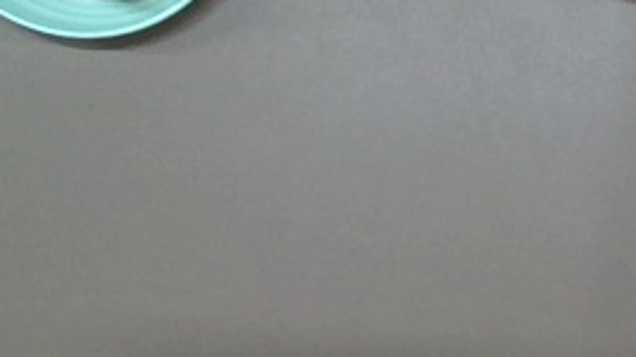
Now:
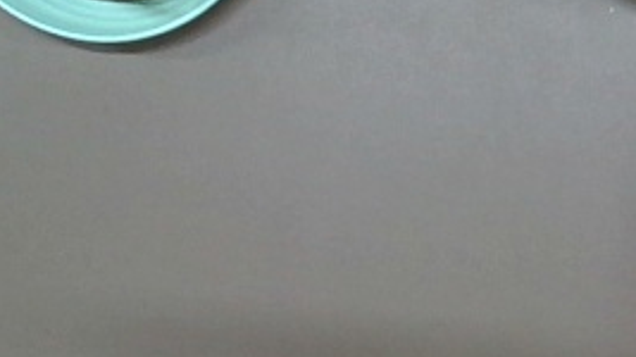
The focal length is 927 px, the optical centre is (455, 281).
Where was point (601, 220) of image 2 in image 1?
[582, 203]
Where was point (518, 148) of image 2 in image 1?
[497, 134]
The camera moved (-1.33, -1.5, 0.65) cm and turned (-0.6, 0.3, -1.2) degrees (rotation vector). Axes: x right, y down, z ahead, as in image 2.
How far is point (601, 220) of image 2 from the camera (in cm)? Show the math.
Same point in image 1: (582, 203)
Lens distortion: small
Corrected for the turn = (582, 203) rotated by (0.6, -0.3, 1.2) degrees = (579, 196)
Disparity in y = 196 - 220 = -24 px
Pixels from centre = 196 - 281 = -85 px
Depth = (focal length * move down - pixels from centre * move ahead) / disparity = (927 * (-1.5) - (-85) * 0.65) / (-24) = (-1390.5 - (-55.25)) / (-24) = -1335.25 / (-24) = 55.6 cm
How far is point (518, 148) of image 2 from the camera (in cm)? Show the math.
Same point in image 1: (497, 134)
Lens distortion: small
Corrected for the turn = (497, 134) rotated by (0.6, -0.3, 1.2) degrees = (495, 125)
Disparity in x = 495 - 518 = -23 px
Pixels from centre = 495 - 455 = 40 px
Depth = (focal length * move right - pixels from centre * move ahead) / disparity = (927 * (-1.33) - 40 * 0.65) / (-23) = (-1232.91 - 26) / (-23) = -1258.91 / (-23) = 54.7 cm
